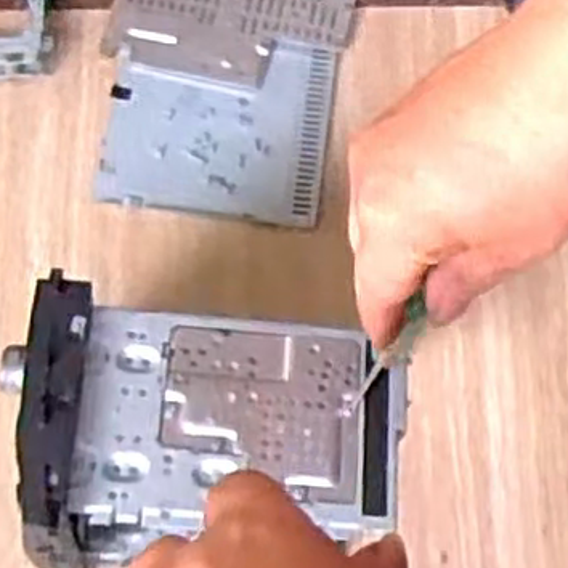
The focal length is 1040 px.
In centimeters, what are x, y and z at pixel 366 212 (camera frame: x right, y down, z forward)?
(2.7, -2.4, 34.2)

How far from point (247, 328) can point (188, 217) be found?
9.22 inches

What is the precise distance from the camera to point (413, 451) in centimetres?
66.5

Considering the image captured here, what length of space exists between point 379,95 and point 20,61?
0.26 m

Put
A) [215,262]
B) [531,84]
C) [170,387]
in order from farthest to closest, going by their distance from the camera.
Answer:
[215,262]
[170,387]
[531,84]

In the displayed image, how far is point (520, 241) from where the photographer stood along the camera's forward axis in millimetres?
338

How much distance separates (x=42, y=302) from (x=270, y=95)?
32.1 cm

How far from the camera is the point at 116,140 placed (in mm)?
746

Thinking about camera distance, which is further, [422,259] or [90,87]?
[90,87]

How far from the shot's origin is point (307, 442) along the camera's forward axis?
49.3 centimetres

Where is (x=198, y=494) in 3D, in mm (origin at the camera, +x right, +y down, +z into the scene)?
(-39, 95, 478)

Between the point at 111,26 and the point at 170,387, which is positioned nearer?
the point at 170,387

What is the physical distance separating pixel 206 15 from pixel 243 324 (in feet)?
1.14

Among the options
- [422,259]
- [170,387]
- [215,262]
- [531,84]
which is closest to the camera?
[531,84]

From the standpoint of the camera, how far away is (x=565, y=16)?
1.012ft

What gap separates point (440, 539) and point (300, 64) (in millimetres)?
349

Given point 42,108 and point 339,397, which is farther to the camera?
point 42,108

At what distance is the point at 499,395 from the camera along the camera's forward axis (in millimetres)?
687

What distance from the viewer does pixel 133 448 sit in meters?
0.48

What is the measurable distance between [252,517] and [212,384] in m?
0.24

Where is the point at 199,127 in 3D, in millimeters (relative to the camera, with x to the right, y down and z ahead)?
(-61, -113, 751)

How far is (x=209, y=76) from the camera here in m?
0.76

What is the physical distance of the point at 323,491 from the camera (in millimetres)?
485
